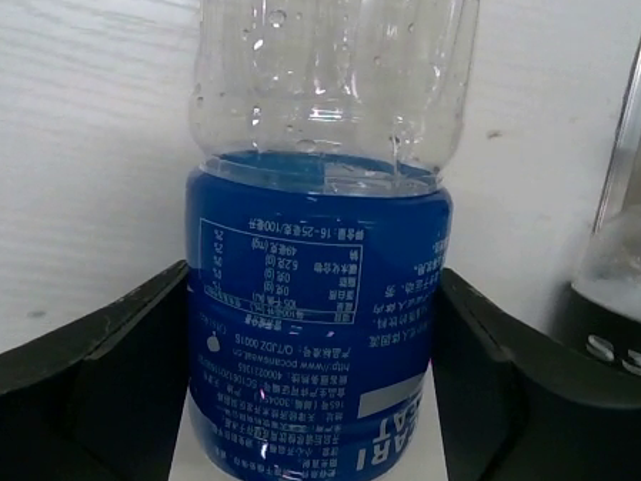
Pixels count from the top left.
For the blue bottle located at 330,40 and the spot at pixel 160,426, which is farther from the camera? The blue bottle located at 330,40.
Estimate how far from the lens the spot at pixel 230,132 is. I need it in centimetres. Approx. 17.4 centimetres.
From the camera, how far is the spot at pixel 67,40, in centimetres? Approx. 16.3 centimetres.
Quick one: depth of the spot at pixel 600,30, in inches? Approx. 7.6 inches.
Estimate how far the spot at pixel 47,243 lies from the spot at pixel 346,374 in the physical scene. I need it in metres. Approx. 0.111 metres.
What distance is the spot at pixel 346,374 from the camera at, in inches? Approx. 4.6 inches.
